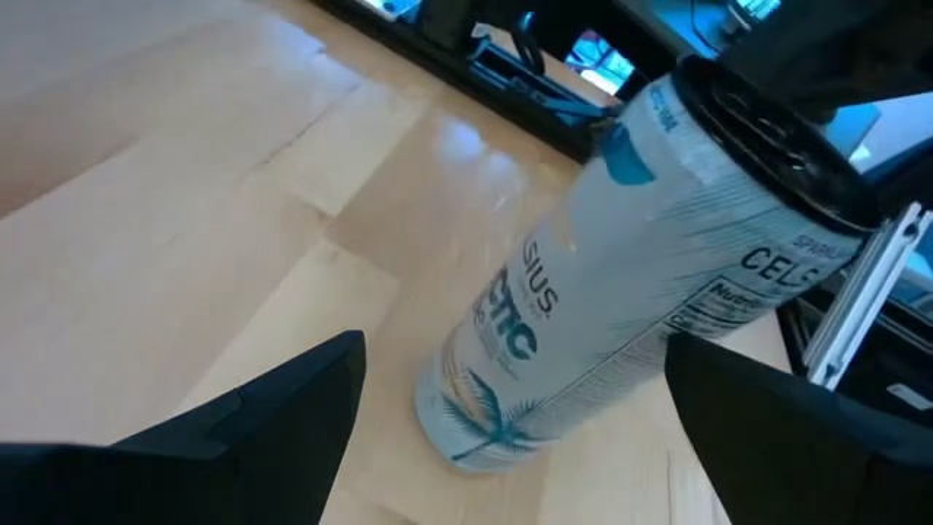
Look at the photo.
(1) How much should the end effector move right or left, up or down, and forward or back to get to the can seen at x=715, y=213?
1. left: 1.4 inches; up: 1.4 inches; back: 0.4 inches 2. left: 1.4 inches; down: 1.4 inches; back: 0.4 inches 3. right: 1.4 inches; down: 1.4 inches; back: 0.4 inches 4. right: 1.4 inches; up: 1.4 inches; back: 0.4 inches
Solution: 4.
